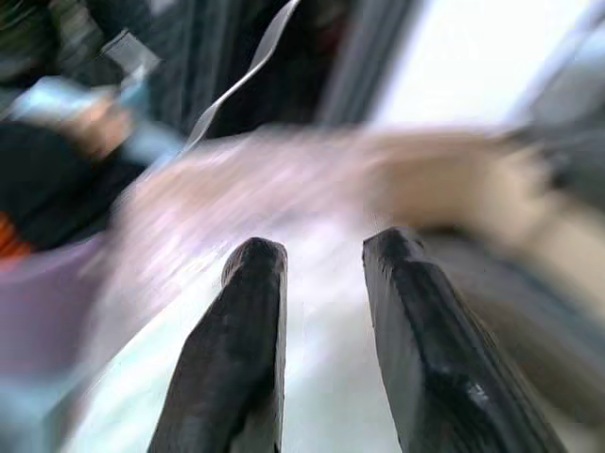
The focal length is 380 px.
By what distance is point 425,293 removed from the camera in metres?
0.067

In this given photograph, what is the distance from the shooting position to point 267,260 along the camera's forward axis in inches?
3.15

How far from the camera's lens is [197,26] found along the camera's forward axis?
0.906 m

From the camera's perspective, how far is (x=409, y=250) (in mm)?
81

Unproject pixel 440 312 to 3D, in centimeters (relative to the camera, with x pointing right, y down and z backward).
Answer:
(2.3, 1.5, -6.3)

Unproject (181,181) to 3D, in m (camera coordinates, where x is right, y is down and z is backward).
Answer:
(-0.082, -0.028, -0.262)

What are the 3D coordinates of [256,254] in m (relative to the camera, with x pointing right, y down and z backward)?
(-0.010, 0.007, -0.082)

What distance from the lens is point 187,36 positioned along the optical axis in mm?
933

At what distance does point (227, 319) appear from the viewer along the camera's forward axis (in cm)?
6.3

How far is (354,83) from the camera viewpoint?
0.833 metres

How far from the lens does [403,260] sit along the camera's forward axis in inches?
3.00

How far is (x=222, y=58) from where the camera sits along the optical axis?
93.4 centimetres

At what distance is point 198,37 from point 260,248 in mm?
976
